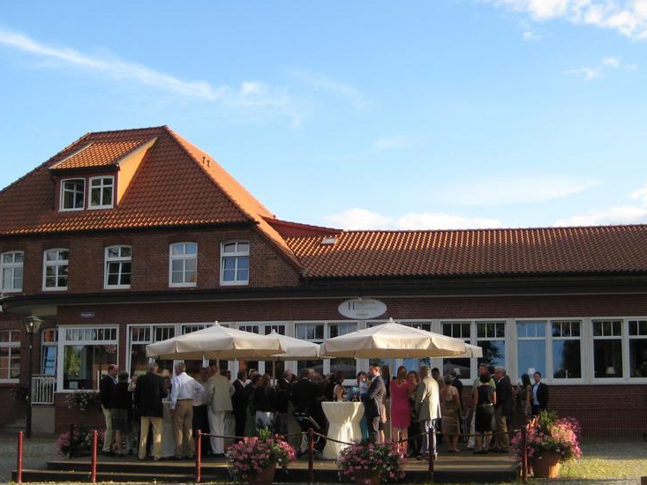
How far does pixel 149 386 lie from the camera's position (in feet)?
55.7

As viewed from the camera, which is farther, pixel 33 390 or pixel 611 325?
pixel 33 390

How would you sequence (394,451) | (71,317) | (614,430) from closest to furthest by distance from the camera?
1. (394,451)
2. (614,430)
3. (71,317)

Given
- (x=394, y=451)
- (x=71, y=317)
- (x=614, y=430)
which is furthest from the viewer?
(x=71, y=317)

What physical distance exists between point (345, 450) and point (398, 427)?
2.65 meters

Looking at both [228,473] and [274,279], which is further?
[274,279]

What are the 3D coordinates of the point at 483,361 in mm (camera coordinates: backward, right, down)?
(-24699, 4282, 3206)

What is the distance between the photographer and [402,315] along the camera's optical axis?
2535cm

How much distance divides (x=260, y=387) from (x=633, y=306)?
36.8 feet

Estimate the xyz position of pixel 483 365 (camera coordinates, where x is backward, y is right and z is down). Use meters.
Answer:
(-20.26, 3.51, 2.71)

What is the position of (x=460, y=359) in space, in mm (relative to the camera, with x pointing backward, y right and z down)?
(-24764, 3672, 3139)

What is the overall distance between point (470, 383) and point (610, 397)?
11.8 ft

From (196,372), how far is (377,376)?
8.51m

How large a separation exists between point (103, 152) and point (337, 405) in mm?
20785

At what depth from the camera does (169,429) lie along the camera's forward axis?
1754cm

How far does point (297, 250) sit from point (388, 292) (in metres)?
4.53

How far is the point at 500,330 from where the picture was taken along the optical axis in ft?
81.3

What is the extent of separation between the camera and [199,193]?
101ft

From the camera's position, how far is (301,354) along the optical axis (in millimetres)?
18415

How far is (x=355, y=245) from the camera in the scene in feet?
95.5

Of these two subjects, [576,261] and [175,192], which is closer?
[576,261]

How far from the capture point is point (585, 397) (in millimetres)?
23728

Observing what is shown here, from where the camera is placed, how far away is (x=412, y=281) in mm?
25402
